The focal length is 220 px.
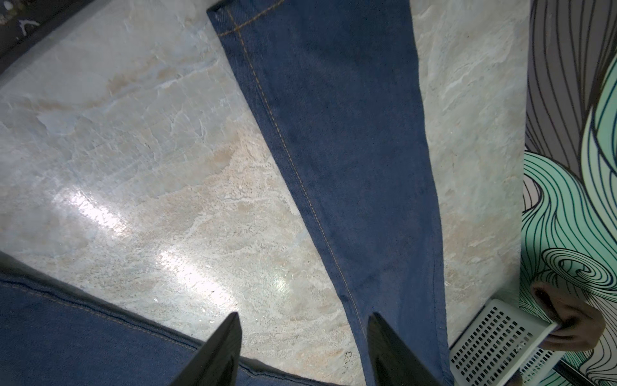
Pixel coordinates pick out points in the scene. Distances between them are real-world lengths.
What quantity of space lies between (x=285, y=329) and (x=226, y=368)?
0.232 m

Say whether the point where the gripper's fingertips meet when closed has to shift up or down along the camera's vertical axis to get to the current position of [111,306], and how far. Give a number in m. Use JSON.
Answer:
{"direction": "down", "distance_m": 0.039}

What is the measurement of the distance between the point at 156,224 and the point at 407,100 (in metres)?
0.258

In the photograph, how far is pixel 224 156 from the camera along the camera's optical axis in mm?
177

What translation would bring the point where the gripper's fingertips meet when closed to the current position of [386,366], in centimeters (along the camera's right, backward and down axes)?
(2.8, 2.1, 0.5)

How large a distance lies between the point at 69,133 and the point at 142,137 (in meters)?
0.038

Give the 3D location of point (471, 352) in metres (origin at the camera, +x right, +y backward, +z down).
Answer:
(0.378, -0.488, 0.331)

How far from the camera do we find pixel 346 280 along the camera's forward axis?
28.7 cm

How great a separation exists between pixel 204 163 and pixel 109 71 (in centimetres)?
7.4

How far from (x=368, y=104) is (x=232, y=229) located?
6.71 inches

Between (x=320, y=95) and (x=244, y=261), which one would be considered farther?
(x=244, y=261)

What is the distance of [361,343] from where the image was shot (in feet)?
1.184

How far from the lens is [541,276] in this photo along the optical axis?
50.8 centimetres

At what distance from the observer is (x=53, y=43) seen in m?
0.121

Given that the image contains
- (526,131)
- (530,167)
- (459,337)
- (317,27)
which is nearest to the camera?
(317,27)

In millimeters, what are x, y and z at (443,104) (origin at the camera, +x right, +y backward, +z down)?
(157, -244, -97)

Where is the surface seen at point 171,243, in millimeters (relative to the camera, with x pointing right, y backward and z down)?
(-115, -186, 37)

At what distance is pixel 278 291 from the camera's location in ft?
0.829

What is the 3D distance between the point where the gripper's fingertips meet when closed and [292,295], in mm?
180

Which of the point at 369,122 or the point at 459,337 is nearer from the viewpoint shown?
the point at 369,122

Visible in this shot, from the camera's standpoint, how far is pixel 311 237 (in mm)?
240

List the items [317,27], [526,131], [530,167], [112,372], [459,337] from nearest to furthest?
[317,27] < [112,372] < [526,131] < [530,167] < [459,337]

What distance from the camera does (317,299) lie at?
0.929ft

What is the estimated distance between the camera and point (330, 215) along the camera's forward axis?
238 mm

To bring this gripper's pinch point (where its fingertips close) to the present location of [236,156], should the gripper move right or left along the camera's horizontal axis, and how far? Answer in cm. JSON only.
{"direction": "left", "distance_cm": 5.7}

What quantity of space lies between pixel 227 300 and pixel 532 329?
0.585 meters

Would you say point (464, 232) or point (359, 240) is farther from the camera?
point (464, 232)
